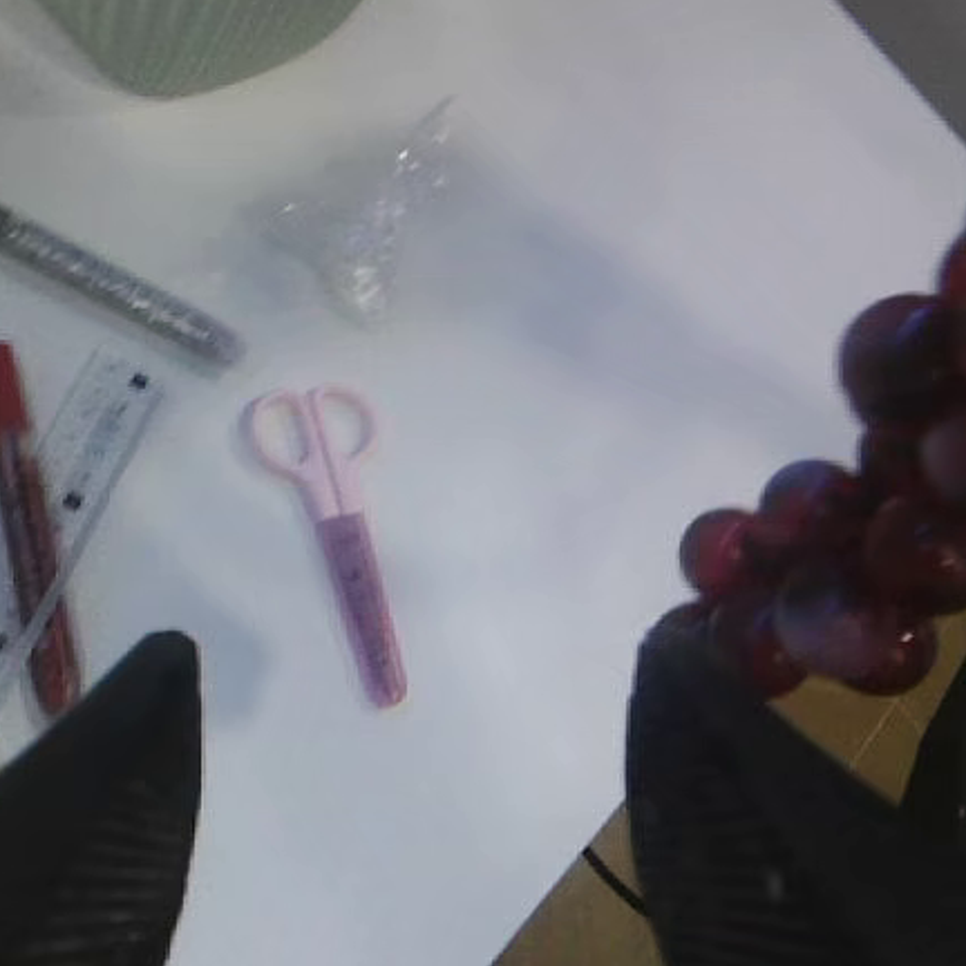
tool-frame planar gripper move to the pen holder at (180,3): 8.3 centimetres to the left, then 6.8 centimetres up
